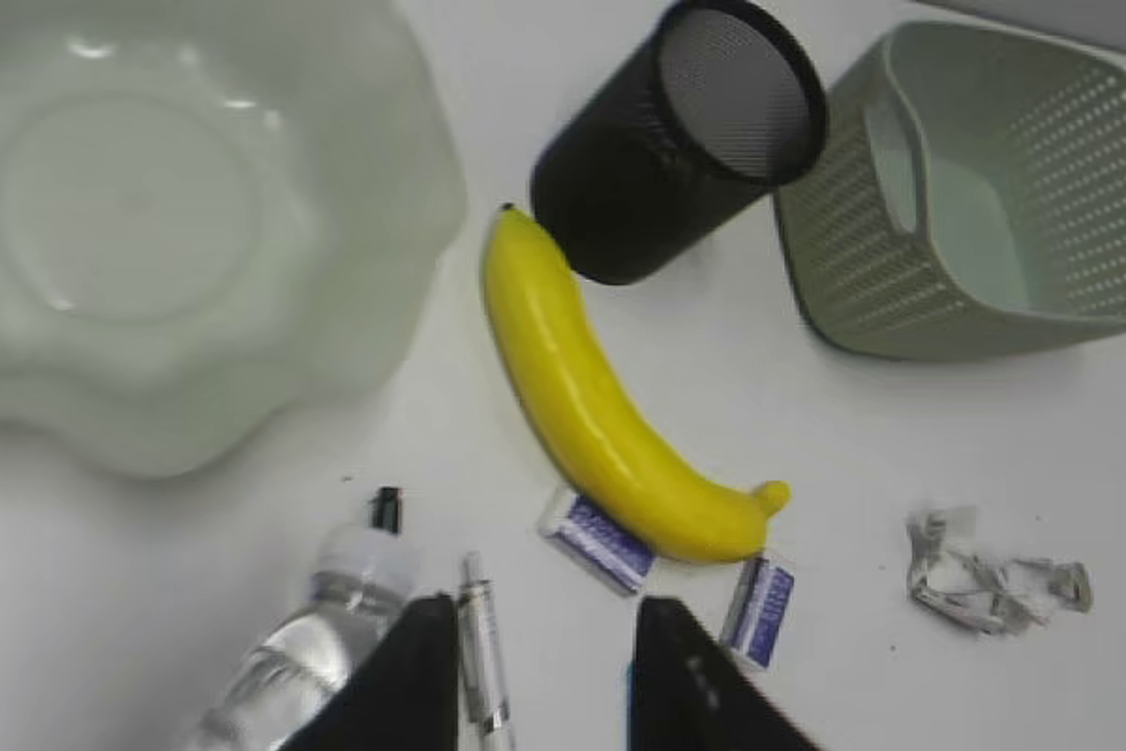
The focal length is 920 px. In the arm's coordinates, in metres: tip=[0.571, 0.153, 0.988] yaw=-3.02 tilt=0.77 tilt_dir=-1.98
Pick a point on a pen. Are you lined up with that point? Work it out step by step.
Pen: pixel (490, 735)
Going straight down, the gripper lands at: (279, 681)
Offset right in the picture ≈ 0.087 m
Offset up in the picture ≈ -0.018 m
Picture right, in the arm's axes = (cos(yaw), sin(yaw)) = (cos(-3.02), sin(-3.02)) = (-0.993, -0.121)
Picture up, in the arm's axes = (-sin(yaw), cos(yaw)) = (0.121, -0.993)
Move = offset right × picture right + offset up × picture up = 0.087 × (-0.993, -0.121) + (-0.018) × (0.121, -0.993) = (-0.089, 0.007) m
Target = tip + move = (0.571, 0.153) + (-0.089, 0.007) = (0.482, 0.160) m
Distance to move = √((-0.089)² + 0.007²) = 0.089 m
Lined up (within 0.02 m)? 0.089 ≥ 0.02, so no
